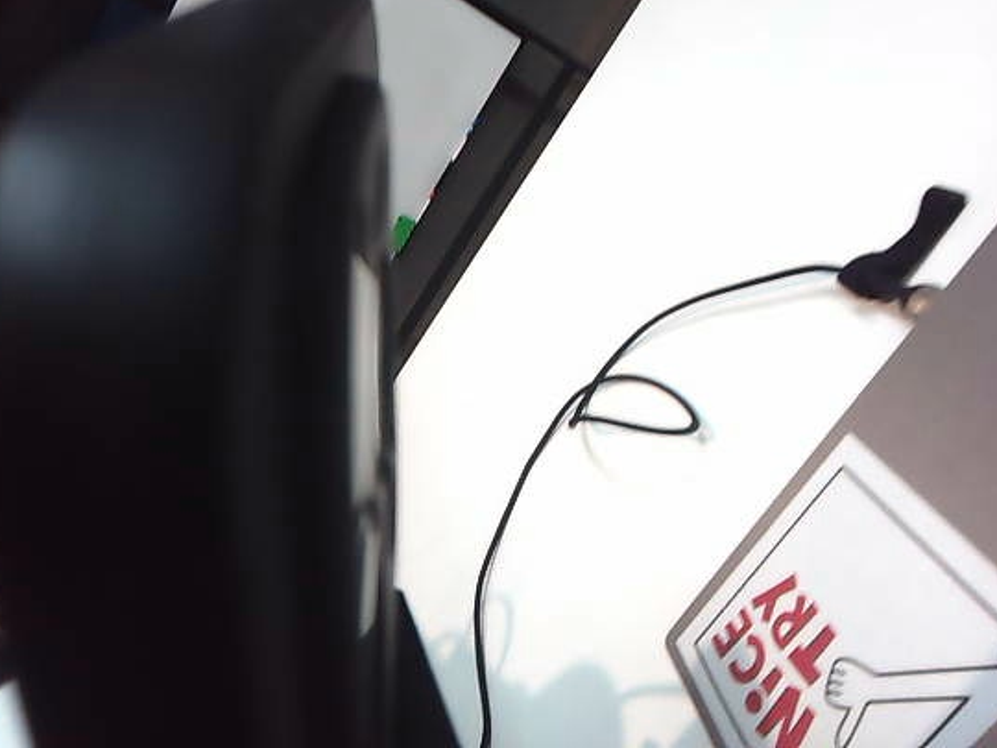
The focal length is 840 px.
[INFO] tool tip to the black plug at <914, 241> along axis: 8 inches.
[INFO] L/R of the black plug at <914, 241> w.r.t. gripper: Right.
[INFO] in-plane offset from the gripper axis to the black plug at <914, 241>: 7 inches to the right / 2 inches down.
